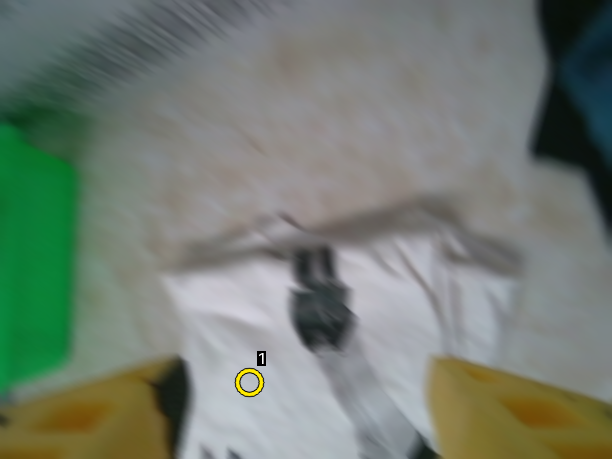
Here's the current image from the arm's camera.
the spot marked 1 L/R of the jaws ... Left.
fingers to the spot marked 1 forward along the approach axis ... 17.4 cm.
